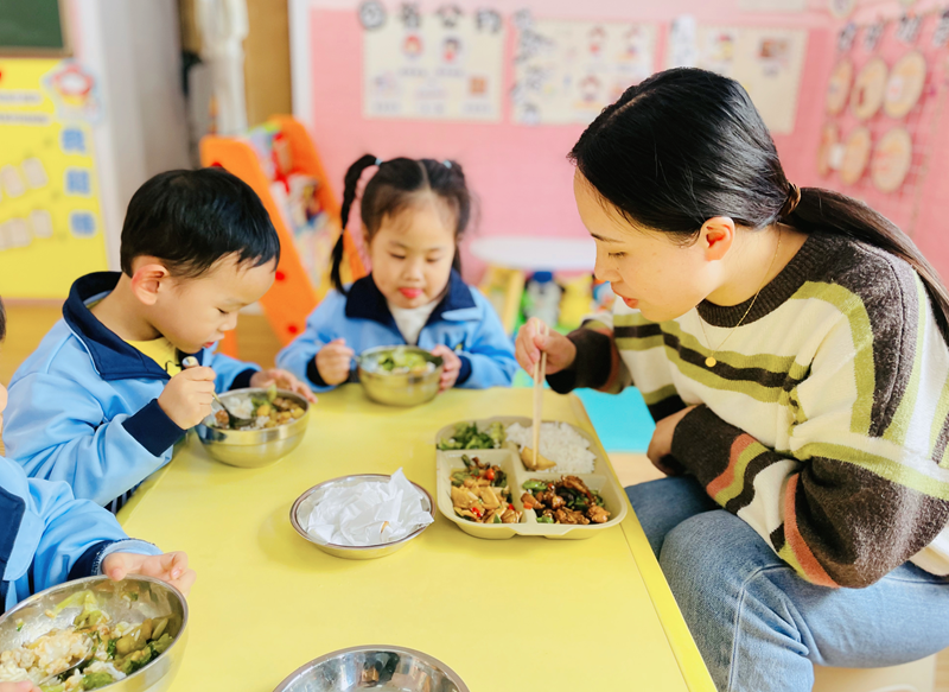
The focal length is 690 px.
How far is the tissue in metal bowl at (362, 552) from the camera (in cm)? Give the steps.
Opposite edges: (290, 510), (436, 510)
Actual size: about 19.4 cm
Size in pixels = 436 - 290 = 146 px
Distance = focal length * actual size / size in pixels = 690 * 19.4 / 146 = 91.7 cm
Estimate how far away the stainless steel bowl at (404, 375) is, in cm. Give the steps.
Opposite edges: (358, 371), (442, 371)
Actual size: about 16.1 cm
Size in pixels = 442 - 358 = 84 px
Distance = focal length * actual size / size in pixels = 690 * 16.1 / 84 = 132.3 cm
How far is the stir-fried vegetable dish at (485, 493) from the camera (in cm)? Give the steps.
Opposite edges: (454, 510), (521, 510)
Actual size: about 9.5 cm
Size in pixels = 521 - 454 = 67 px
Distance = focal length * actual size / size in pixels = 690 * 9.5 / 67 = 97.8 cm
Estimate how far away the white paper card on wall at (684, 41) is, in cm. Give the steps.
Opposite edges: (685, 14), (681, 67)
Actual size: about 28.8 cm
Size in pixels = sqrt((685 - 681)^2 + (67 - 14)^2) = 53 px
Distance = focal length * actual size / size in pixels = 690 * 28.8 / 53 = 374.9 cm
